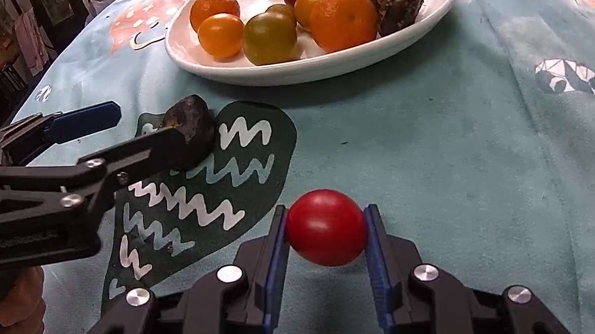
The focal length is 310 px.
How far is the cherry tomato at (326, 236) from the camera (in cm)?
11.3
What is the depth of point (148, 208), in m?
0.17
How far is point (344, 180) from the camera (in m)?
0.15
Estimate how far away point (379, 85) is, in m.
0.19
